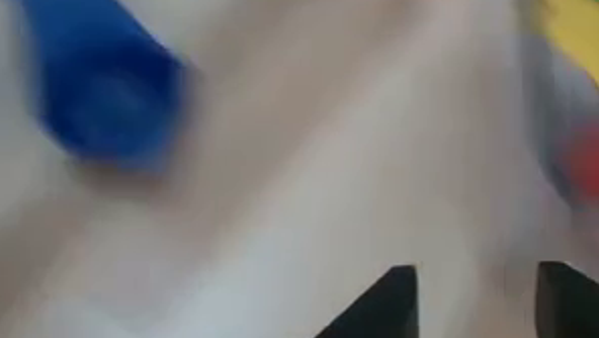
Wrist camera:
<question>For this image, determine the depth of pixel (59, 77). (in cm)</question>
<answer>Somewhere near 26.9 cm.</answer>
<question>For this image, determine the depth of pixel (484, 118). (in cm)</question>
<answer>Somewhere near 28.6 cm.</answer>
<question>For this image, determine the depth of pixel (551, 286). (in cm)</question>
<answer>Somewhere near 9.1 cm.</answer>
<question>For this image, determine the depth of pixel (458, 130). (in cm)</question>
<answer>Somewhere near 28.3 cm.</answer>
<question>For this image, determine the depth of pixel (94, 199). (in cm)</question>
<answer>Somewhere near 26.6 cm.</answer>
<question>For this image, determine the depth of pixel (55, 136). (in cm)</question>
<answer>Somewhere near 25.5 cm.</answer>
